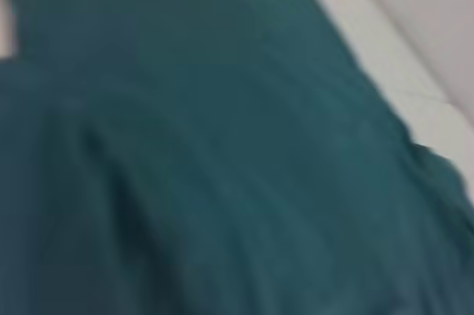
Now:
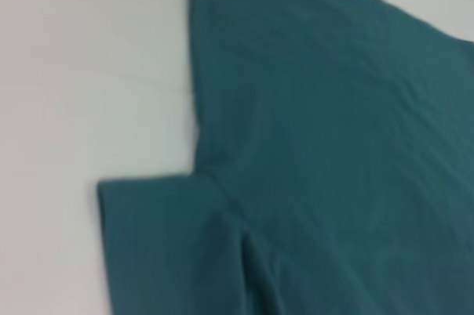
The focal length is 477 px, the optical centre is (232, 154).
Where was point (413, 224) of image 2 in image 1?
[251, 113]
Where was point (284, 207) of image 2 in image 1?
[119, 99]
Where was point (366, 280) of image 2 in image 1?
[212, 161]
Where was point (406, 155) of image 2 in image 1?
[239, 55]
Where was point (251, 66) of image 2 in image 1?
out of view
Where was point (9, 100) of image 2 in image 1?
out of view
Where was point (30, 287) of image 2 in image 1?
out of view
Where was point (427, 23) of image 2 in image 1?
out of view
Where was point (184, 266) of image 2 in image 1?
[5, 160]
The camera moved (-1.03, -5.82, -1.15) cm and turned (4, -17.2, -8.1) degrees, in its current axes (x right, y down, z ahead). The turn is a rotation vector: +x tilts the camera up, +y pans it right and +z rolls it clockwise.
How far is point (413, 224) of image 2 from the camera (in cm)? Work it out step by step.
Match in image 1: (251, 113)
Lens distortion: small
Without the rotation = (251, 113) rotated by (-4, 17.2, 8.1) degrees = (404, 159)
Disparity in y = 159 - 224 = -65 px
Pixels from centre = 159 - 154 = 5 px
Depth = (focal length × move down - pixels from centre × move ahead) / disparity = (477 × (-5.82) - 5 × (-1.15)) / (-65) = (-2776.14 - (-5.75)) / (-65) = -2770.39 / (-65) = 42.6 cm
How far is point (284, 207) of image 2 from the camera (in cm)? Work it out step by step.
Match in image 1: (119, 99)
Lens distortion: small
Without the rotation = (119, 99) rotated by (-4, 17.2, 8.1) degrees = (270, 129)
Disparity in y = 129 - 207 = -78 px
Pixels from centre = 129 - 154 = -25 px
Depth = (focal length × move down - pixels from centre × move ahead) / disparity = (477 × (-5.82) - (-25) × (-1.15)) / (-78) = (-2776.14 - 28.75) / (-78) = -2804.89 / (-78) = 36.0 cm
